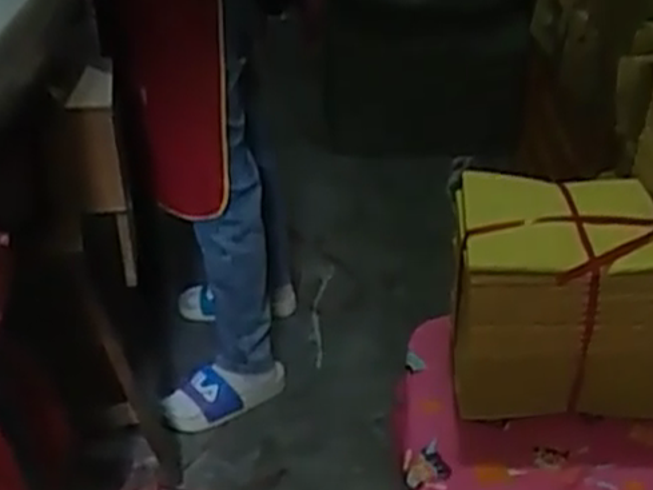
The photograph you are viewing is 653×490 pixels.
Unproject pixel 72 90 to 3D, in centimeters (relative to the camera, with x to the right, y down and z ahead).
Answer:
(-35.3, -21.5, 142.7)

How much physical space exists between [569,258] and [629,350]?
3.35 inches

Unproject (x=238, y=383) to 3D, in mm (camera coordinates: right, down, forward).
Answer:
(-154, 250, 1707)

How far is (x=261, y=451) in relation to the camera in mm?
1640

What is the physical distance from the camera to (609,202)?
2.071 feet

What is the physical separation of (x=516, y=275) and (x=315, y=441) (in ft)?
3.68

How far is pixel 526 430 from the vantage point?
2.068 ft

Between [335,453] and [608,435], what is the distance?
3.394 ft

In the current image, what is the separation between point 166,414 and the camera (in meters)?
1.72

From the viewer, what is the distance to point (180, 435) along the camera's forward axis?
67.39 inches

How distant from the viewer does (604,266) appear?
0.56 meters

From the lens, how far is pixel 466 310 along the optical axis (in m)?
0.60

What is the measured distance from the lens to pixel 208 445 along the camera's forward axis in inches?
64.68

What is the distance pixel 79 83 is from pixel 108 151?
0.11 metres

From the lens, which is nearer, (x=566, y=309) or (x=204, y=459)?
(x=566, y=309)

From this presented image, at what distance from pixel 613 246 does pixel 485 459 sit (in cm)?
16.5

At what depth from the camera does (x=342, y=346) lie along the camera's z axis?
189.3 centimetres

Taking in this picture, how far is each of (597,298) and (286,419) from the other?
1170 mm

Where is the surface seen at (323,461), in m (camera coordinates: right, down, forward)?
(-0.004, 0.372, 1.611)
